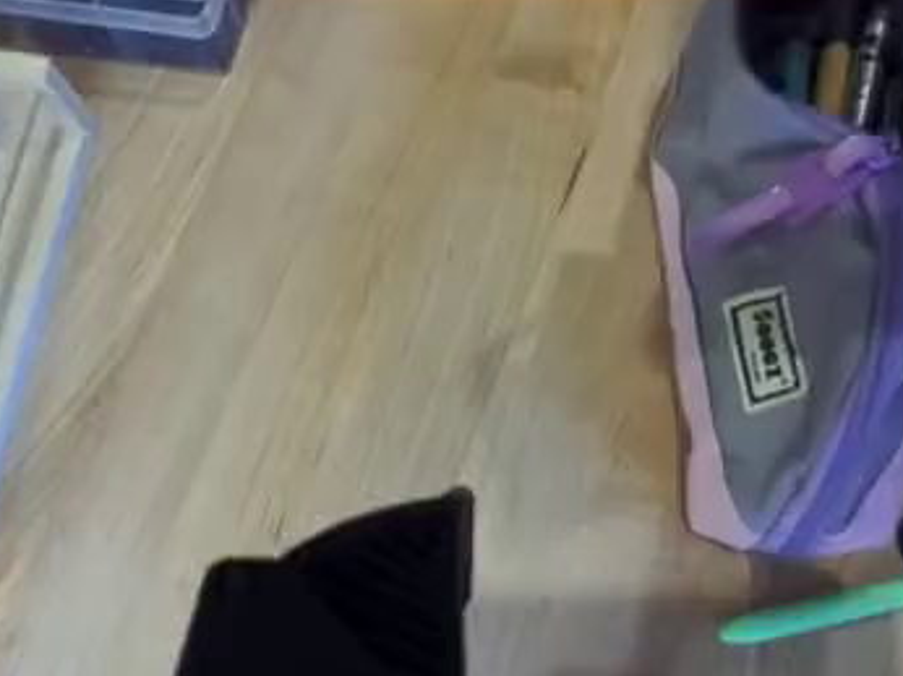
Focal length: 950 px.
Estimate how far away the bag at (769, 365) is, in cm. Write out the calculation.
Actual span ≈ 13.4 cm
Edge pixels: (722, 541), (836, 118)
Apparent span = √((836 - 722)² + (541 - 118)²) = 438 px
Distance from the camera = focal length × actual span / apparent span = 950 × 13.4 / 438 = 29.1 cm
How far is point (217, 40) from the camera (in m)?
0.38
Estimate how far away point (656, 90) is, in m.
0.38
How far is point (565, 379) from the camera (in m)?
0.35
